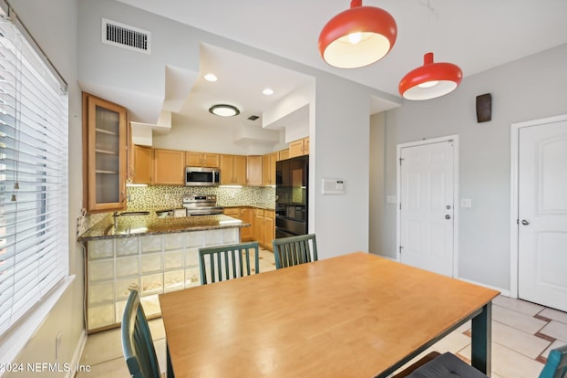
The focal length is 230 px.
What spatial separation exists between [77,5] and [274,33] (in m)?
1.60

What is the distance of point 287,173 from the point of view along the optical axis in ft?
12.0

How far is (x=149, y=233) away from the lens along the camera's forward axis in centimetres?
218

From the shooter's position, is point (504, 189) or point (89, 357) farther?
point (504, 189)

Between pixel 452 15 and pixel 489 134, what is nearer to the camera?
pixel 452 15

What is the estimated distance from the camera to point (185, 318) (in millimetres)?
1001

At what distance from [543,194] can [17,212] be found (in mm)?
4351

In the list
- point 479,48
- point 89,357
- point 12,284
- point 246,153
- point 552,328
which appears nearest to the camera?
point 12,284

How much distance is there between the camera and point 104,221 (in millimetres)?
2908

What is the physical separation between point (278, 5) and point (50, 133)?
1.92 metres

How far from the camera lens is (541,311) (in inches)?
97.6

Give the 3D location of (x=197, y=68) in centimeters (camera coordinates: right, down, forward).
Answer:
(-83, -115, 224)

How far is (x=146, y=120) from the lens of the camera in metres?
2.71

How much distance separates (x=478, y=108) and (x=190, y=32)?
3.52 metres

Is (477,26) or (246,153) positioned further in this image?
(246,153)

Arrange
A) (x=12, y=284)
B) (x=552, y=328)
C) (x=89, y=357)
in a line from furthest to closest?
(x=552, y=328), (x=89, y=357), (x=12, y=284)

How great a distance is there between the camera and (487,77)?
9.88 ft

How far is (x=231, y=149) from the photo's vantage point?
19.4 feet

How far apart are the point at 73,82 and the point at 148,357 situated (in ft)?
6.38

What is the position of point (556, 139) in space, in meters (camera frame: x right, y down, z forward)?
(2.92, -0.53, 2.52)

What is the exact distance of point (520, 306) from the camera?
2.59 m

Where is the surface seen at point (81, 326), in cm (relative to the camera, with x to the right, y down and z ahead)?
(-169, 115, 193)

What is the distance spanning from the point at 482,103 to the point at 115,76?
13.3 feet
